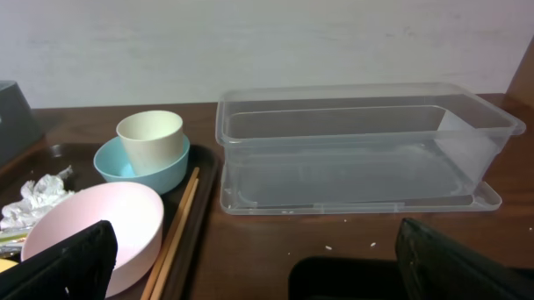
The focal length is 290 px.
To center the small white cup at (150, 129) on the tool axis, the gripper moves 131 millimetres to the left and 69 millimetres down.
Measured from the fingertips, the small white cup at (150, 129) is 308 millimetres away.
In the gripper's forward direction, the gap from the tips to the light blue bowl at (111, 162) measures 248 millimetres.
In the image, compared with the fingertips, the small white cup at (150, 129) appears higher.
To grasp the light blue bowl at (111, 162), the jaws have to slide left.
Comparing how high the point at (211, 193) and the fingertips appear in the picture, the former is higher.
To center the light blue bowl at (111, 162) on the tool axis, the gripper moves 181 millimetres to the left and 107 millimetres down.
